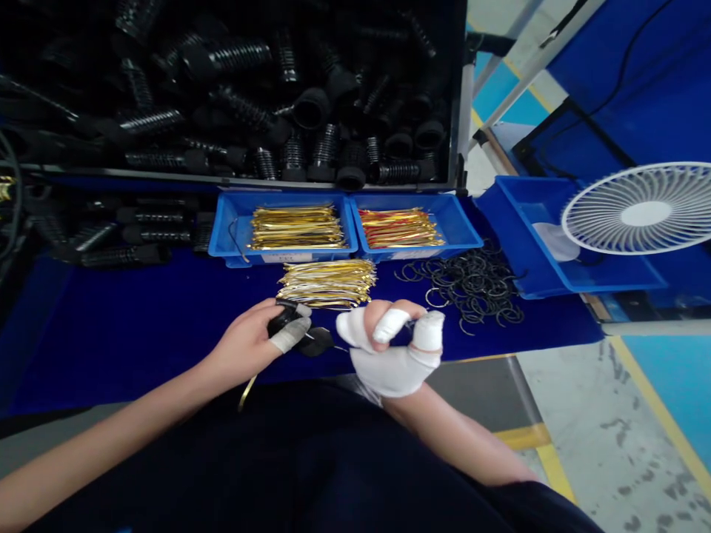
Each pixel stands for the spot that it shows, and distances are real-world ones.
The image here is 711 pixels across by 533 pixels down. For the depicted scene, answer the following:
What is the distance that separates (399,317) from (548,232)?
0.454m

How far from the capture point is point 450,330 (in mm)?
373

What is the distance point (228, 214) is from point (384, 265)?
10.71 inches

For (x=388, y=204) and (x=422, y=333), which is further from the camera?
(x=388, y=204)

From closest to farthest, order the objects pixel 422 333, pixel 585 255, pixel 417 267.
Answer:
pixel 422 333 < pixel 417 267 < pixel 585 255

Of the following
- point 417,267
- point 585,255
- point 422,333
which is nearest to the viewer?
point 422,333

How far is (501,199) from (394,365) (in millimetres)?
437

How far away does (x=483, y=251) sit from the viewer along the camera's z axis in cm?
44.1

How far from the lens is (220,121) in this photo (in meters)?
0.275

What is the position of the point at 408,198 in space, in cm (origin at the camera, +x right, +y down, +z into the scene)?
(9.6, -16.4, 42.6)

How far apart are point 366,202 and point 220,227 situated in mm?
242

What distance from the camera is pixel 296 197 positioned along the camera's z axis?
0.376 meters

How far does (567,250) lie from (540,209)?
6.69 inches

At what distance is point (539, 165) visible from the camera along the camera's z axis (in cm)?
58.0

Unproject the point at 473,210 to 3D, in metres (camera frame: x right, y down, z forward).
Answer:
(0.244, -0.155, 0.494)

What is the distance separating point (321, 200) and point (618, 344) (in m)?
2.502

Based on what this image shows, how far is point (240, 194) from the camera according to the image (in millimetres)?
355

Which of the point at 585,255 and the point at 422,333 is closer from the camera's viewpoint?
the point at 422,333

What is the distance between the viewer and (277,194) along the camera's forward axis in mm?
365

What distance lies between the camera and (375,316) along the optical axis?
0.693 ft

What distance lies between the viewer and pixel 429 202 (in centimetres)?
44.3

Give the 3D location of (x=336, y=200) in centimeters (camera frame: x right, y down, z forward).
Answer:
(-3.3, -14.7, 38.7)
